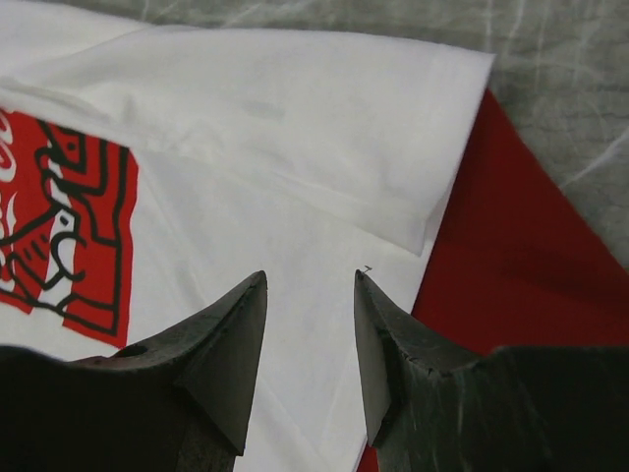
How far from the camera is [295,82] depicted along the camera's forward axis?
20.9 cm

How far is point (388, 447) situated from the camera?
0.248 ft

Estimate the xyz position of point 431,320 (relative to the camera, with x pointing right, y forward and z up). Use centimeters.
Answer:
(6.1, 21.7, -4.8)

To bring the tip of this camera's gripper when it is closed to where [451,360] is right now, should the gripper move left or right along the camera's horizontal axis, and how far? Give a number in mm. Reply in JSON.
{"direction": "right", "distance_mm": 28}

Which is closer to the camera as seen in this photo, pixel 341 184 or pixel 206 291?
pixel 341 184

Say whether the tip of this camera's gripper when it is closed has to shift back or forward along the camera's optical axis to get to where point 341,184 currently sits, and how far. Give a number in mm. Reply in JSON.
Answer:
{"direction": "forward", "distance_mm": 57}

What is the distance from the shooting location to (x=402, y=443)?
0.219 ft

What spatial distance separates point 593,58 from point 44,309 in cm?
43.7

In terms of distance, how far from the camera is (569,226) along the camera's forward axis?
0.654 feet

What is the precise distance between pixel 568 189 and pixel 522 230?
34mm

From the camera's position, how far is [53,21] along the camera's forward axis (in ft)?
0.876

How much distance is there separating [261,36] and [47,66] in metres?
0.180

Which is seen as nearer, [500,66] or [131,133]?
[500,66]

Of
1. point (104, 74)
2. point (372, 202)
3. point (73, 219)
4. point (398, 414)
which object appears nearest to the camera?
point (398, 414)

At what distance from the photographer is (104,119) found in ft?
0.887

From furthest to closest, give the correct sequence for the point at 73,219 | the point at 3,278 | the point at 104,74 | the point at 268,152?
the point at 3,278, the point at 73,219, the point at 104,74, the point at 268,152

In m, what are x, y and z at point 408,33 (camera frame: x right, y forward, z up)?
(0.047, 0.211, 0.110)

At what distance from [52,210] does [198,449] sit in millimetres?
314

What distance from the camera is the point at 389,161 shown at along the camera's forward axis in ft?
0.611

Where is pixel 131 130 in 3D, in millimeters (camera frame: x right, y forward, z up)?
(-133, 266, 72)

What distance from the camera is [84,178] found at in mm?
294

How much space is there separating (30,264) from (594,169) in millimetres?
420

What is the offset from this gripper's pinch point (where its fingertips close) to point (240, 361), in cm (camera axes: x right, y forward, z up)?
(-1.7, -4.5, -1.6)

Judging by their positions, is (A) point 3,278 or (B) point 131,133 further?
(A) point 3,278

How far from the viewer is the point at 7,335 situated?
0.362 metres

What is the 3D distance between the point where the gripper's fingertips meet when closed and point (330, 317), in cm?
9.1

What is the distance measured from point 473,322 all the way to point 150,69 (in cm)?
25.1
